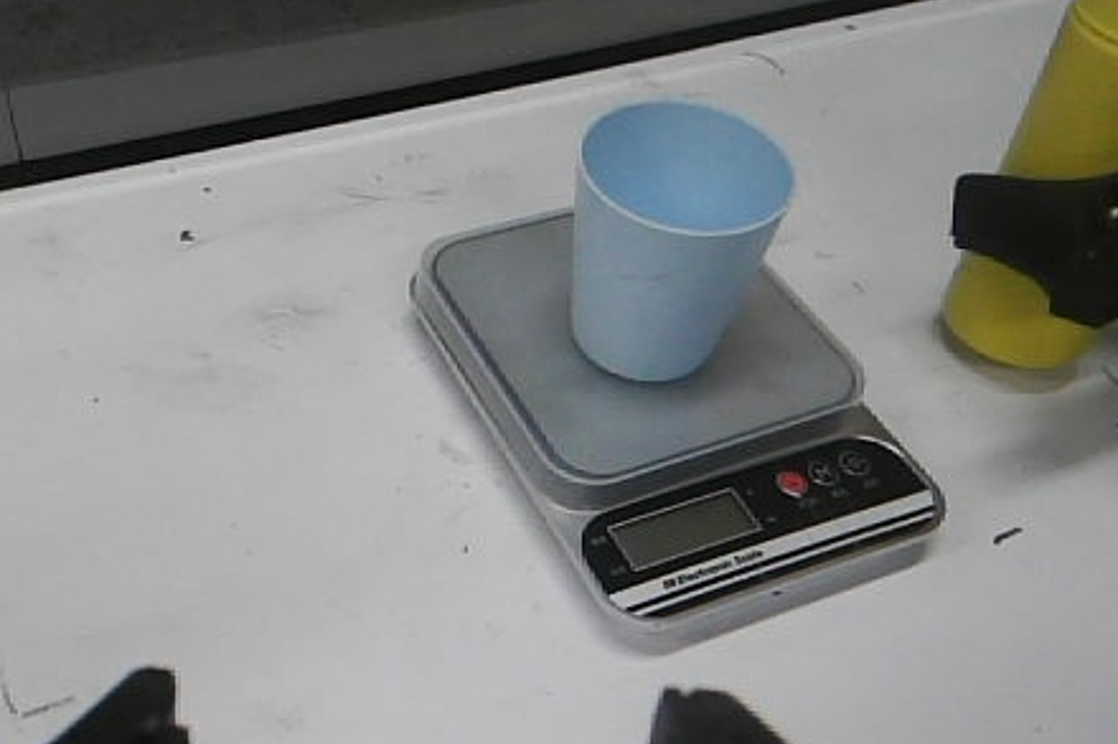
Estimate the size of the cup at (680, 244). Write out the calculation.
Physical size ≈ 10.0 cm
Edge pixels: (675, 376), (687, 102)
Size in the image = √((687 - 675)² + (376 - 102)²) = 274 px
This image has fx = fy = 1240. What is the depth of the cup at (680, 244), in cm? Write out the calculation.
Distance = focal length × physical size / size in the image = 1240 × 10.0 / 274 = 45.3 cm
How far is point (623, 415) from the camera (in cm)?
46.8
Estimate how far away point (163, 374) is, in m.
0.518
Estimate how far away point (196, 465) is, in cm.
48.6
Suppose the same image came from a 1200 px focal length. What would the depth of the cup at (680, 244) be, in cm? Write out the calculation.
Distance = focal length × physical size / size in the image = 1200 × 10.0 / 274 = 43.8 cm
